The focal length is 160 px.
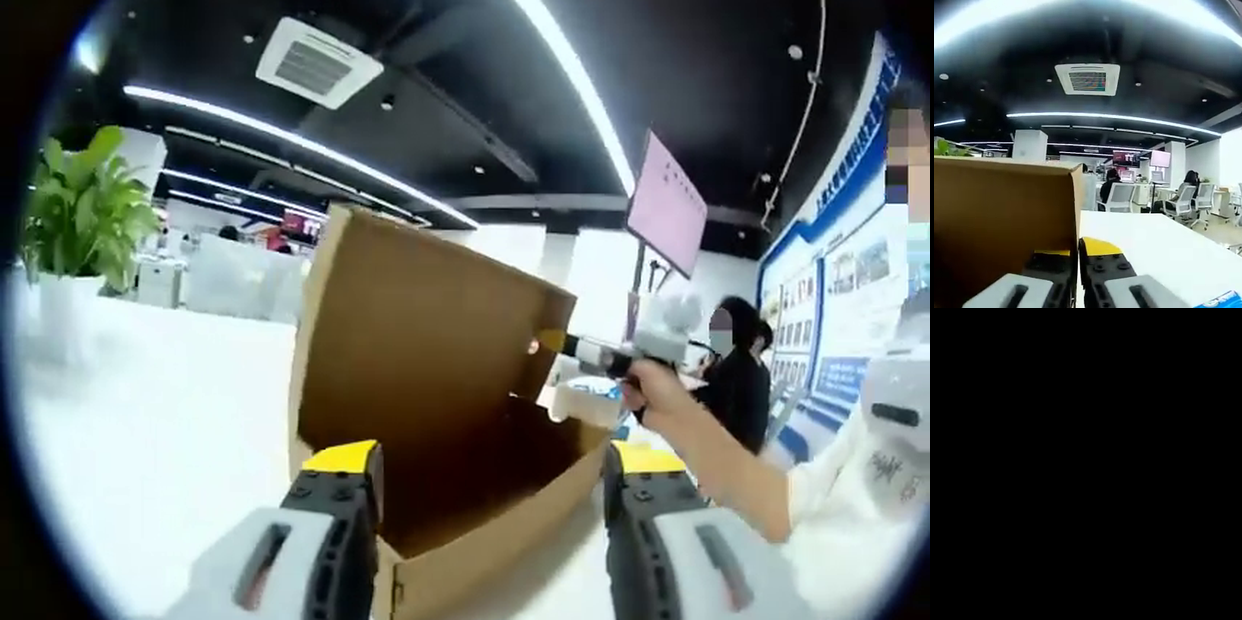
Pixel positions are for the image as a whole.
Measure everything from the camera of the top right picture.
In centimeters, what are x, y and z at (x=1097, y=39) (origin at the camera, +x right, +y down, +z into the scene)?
(17.1, -153.7, 173.2)

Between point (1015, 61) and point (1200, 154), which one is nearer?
point (1015, 61)

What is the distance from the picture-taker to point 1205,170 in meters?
4.227

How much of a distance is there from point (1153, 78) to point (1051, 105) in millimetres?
2359

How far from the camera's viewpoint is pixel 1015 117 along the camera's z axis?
4.223 m

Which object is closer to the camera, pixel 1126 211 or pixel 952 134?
pixel 1126 211

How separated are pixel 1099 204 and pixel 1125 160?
1.382 m

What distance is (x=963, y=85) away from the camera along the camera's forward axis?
7.541ft

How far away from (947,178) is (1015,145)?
5.191 metres

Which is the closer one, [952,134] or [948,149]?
[948,149]

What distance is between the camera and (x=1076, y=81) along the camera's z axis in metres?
2.484

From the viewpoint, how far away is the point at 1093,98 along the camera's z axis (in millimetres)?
3301

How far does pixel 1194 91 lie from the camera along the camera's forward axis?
262.5cm

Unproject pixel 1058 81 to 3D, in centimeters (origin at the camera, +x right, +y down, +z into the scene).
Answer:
(-51.9, -134.9, 271.6)

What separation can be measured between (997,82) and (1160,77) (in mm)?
3049

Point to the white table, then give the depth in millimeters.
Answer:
(1158, 254), 388 millimeters

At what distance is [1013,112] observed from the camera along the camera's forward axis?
12.822 feet

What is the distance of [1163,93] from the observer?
291.7cm
